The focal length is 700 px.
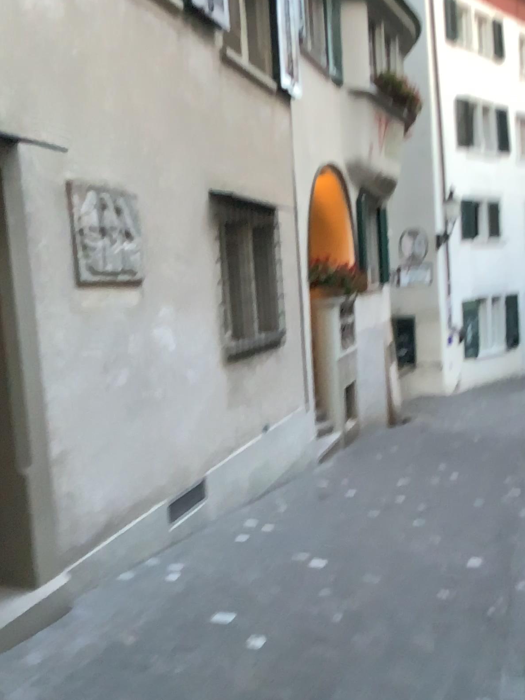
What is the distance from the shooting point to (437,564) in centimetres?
482

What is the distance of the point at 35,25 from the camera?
3.81 metres

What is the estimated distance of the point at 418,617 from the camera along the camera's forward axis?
3.90 metres

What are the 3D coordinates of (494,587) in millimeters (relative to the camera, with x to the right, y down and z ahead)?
(1439, 1472, 4370)

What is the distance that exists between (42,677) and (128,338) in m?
2.23

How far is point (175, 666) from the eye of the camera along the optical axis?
318 centimetres

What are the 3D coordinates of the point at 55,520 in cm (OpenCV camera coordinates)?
(-116, 96, 394)

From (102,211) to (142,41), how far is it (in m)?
1.39

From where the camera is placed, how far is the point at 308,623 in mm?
3765

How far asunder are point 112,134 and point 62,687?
3.24 m

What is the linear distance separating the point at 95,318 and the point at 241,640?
2.07 meters

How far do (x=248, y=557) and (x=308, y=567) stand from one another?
17.6 inches

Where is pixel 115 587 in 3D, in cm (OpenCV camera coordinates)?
(-90, 145, 427)

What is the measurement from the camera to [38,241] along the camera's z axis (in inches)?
150

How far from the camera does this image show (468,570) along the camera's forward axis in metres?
4.67

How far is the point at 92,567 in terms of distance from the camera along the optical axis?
434 cm

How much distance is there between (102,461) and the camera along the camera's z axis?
4417 millimetres
